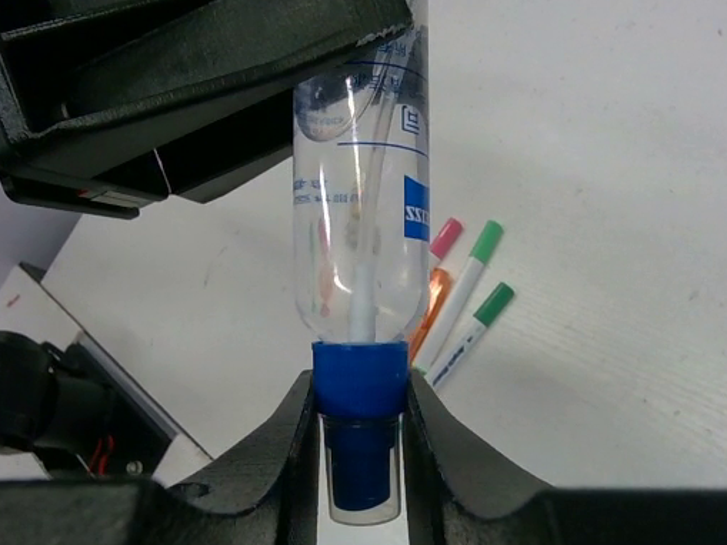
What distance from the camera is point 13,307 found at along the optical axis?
66.9 centimetres

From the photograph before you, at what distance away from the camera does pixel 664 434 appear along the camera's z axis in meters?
0.301

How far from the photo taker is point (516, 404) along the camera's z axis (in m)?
0.347

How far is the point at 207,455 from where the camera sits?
45.3 cm

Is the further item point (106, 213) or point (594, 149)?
point (594, 149)

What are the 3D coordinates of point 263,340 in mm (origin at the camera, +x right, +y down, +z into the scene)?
(-84, 57, 470)

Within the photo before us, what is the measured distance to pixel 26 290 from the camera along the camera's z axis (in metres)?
0.669

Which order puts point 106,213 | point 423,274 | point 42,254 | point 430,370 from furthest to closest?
point 42,254 > point 430,370 > point 106,213 > point 423,274

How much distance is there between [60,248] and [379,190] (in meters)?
0.724

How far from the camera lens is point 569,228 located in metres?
0.374

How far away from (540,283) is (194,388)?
30.5 cm

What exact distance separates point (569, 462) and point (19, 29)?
1.053 ft

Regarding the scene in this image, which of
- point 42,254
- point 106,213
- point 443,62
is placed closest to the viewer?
point 106,213

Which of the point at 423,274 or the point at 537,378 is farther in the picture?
the point at 537,378

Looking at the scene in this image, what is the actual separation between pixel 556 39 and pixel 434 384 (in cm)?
28.1

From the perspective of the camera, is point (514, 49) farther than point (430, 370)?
Yes

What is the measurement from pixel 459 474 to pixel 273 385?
1.250 feet

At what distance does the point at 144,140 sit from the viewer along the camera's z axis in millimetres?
120

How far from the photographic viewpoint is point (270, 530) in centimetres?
6.5

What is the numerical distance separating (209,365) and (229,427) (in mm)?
62

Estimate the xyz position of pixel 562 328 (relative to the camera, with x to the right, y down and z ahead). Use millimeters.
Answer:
(125, 36, 351)

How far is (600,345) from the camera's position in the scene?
1.102ft

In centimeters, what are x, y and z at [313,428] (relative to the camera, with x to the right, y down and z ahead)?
(-1.0, 3.2, 11.2)
